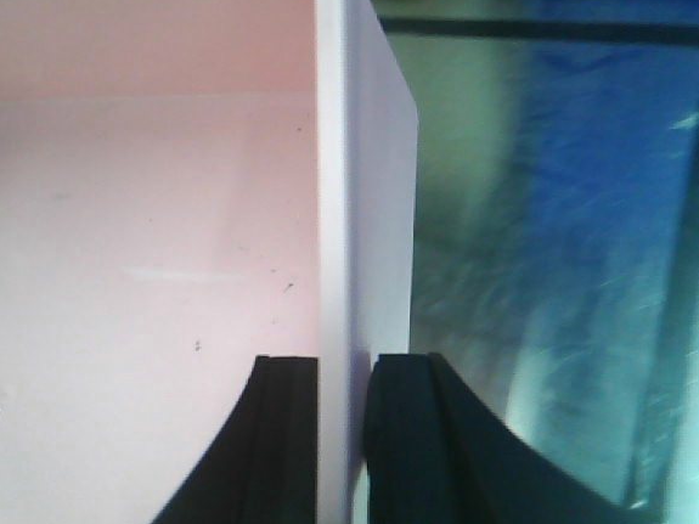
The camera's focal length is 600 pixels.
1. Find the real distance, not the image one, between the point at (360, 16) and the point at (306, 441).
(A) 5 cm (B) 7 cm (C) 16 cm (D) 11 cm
B
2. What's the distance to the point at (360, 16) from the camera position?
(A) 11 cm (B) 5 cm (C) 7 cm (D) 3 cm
A
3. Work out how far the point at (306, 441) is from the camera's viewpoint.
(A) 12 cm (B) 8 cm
B
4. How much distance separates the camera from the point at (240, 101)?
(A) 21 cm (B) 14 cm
A
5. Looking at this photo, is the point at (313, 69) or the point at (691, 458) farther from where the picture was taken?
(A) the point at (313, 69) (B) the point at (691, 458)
B
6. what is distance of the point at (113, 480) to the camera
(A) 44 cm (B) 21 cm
B
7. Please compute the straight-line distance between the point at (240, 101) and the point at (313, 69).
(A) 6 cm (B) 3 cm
B
